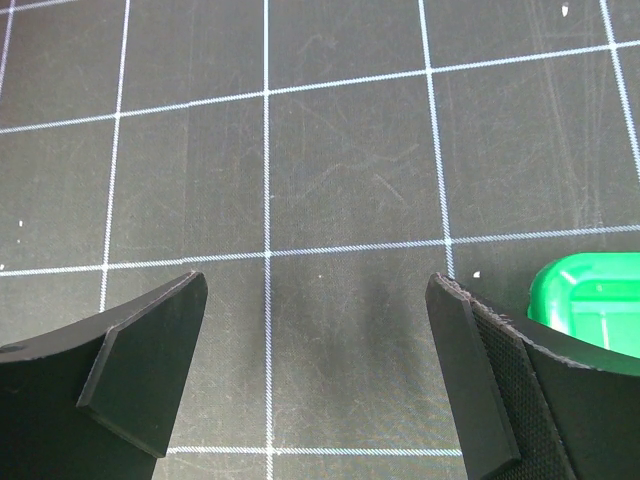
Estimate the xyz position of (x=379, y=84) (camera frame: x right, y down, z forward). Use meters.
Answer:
(0.036, -0.097, 0.245)

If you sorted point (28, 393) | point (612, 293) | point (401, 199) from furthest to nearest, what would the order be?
point (401, 199), point (612, 293), point (28, 393)

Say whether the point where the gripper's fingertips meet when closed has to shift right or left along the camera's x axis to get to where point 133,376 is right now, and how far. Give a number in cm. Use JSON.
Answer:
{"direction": "left", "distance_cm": 4.3}

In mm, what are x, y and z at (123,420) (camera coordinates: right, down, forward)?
(-46, 42, 90)

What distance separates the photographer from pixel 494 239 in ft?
0.702

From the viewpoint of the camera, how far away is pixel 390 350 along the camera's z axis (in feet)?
0.691

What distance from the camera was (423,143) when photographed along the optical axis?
0.232 metres

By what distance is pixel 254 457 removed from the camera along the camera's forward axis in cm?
21.1

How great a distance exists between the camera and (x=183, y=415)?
222 mm

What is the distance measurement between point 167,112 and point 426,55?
176mm

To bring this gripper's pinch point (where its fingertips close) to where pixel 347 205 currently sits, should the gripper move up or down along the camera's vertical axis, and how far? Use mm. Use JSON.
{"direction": "up", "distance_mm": 38}

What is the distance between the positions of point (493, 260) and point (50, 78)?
33.6cm

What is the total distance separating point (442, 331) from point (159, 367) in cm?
9.1

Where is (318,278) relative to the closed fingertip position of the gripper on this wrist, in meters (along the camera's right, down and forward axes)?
(0.001, 0.004, 0.076)

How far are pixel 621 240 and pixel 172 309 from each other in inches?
8.68

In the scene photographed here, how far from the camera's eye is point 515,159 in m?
0.221

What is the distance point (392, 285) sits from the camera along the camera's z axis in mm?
218

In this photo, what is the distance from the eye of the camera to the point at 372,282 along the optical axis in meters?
0.220

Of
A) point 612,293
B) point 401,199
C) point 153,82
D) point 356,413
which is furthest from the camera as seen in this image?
point 153,82

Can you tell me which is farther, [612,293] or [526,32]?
[526,32]

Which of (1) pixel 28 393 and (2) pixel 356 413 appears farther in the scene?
(2) pixel 356 413

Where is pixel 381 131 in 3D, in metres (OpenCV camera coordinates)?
(0.037, -0.066, 0.238)

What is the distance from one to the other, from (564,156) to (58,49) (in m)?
0.361

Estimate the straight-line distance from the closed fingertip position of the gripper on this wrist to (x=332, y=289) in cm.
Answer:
7.5

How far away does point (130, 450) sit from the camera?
0.094m

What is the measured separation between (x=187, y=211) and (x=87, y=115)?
11.3 cm

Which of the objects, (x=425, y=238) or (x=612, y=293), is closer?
(x=612, y=293)
